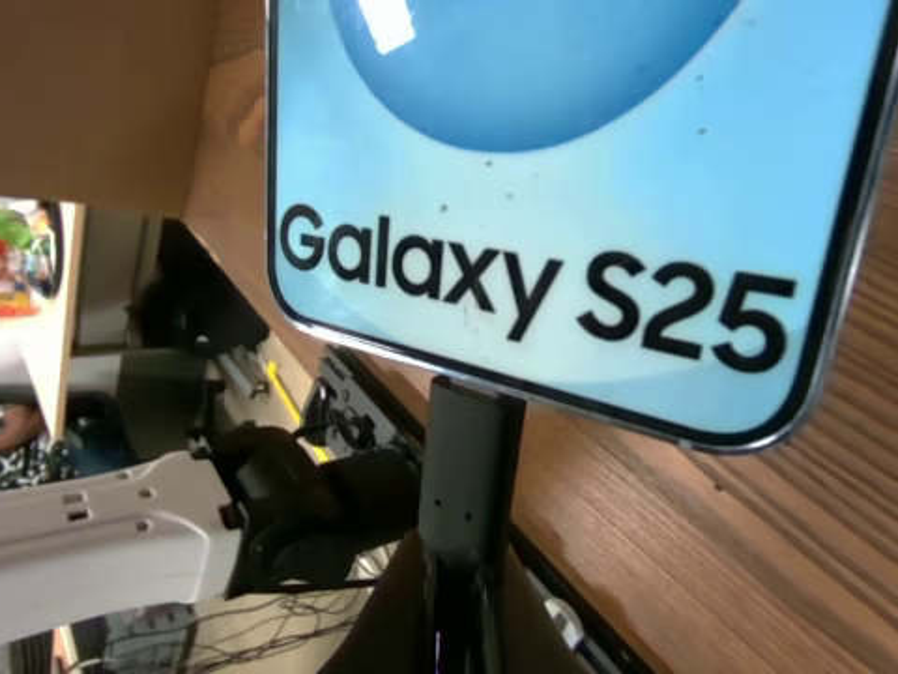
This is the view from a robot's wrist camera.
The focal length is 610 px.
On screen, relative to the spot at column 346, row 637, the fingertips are higher.
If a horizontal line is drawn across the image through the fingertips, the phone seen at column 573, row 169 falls above it.
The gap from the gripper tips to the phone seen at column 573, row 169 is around 6 cm.
